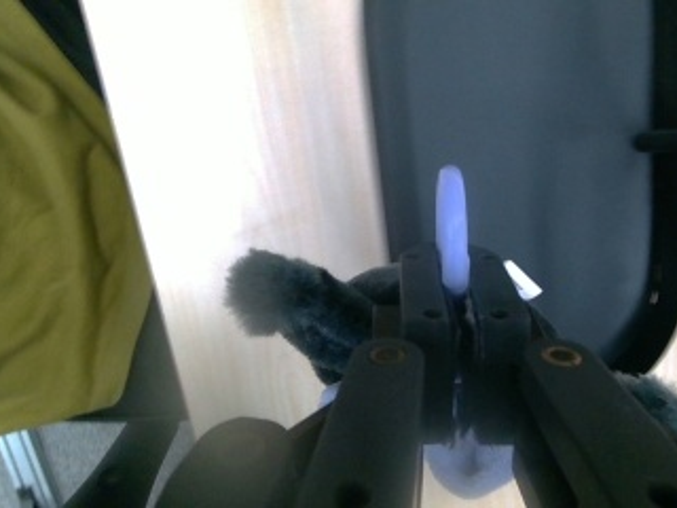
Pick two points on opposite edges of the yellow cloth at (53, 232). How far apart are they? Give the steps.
Physical size ≈ 29.2 cm
Edge pixels: (53, 45), (53, 420)
Size in pixels = 420 - 45 = 375 px
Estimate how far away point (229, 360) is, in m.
0.294
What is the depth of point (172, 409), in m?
0.394
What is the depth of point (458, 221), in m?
0.100
